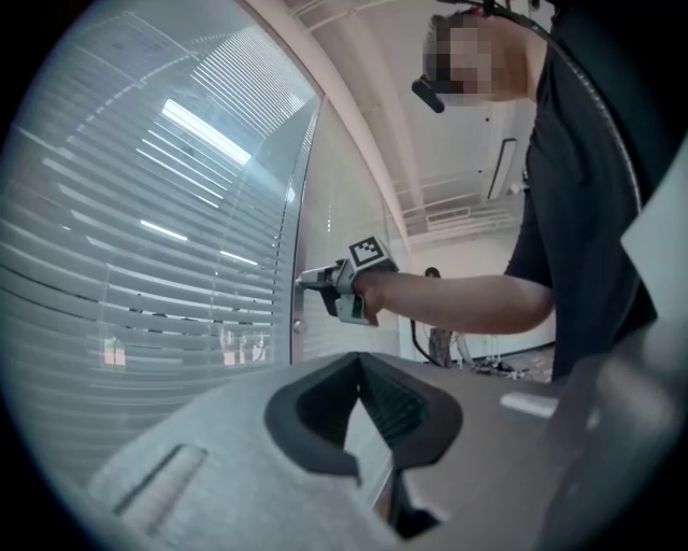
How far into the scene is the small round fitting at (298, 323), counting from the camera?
About 333 mm
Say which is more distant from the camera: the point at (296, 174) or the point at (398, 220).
The point at (398, 220)
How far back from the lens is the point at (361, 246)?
About 295 mm
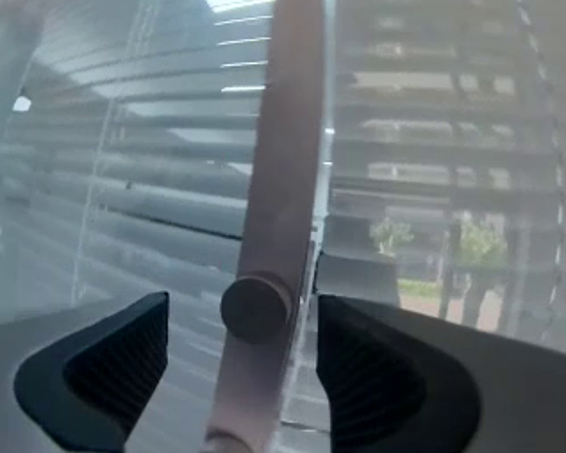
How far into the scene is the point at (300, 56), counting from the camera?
About 123 mm
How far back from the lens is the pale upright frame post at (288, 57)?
About 125 mm
